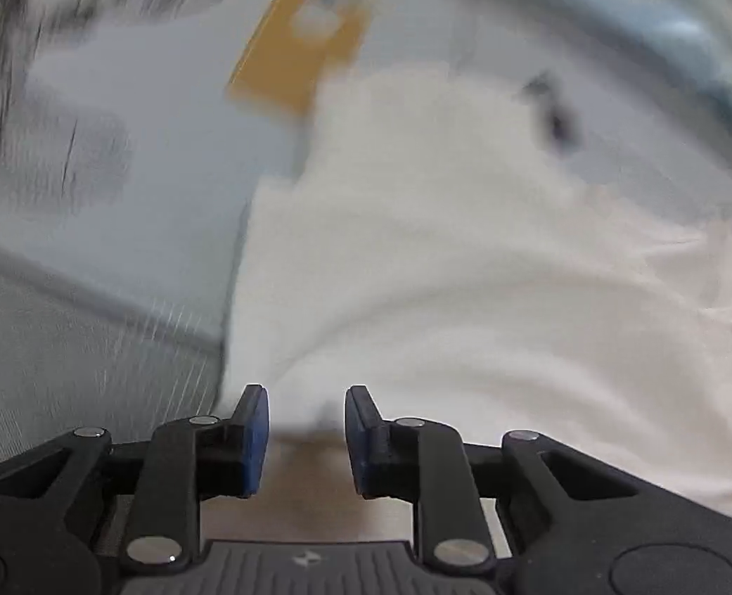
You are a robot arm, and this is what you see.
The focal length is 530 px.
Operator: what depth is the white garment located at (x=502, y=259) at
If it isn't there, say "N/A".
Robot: around 25.8 cm
